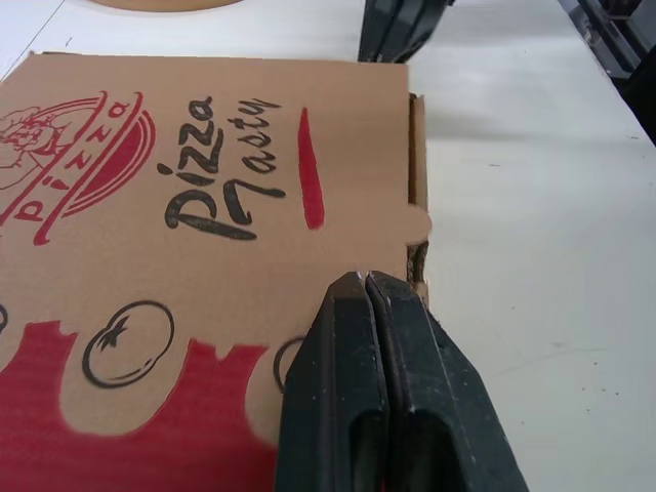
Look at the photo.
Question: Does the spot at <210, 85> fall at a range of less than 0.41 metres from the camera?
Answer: Yes

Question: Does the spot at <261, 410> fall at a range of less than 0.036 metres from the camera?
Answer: No

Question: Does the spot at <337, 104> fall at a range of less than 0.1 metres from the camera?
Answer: No

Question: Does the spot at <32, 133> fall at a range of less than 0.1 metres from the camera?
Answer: No

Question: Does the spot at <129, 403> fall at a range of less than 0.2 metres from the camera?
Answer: Yes

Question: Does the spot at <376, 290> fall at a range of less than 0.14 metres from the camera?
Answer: Yes

